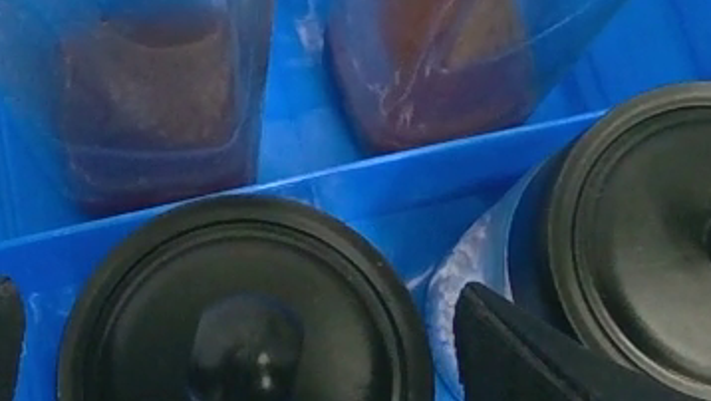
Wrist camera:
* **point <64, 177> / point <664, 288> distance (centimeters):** 13
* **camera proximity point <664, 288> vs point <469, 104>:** point <664, 288>
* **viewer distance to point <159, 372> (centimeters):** 13
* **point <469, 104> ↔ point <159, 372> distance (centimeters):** 12
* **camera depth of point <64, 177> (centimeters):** 19
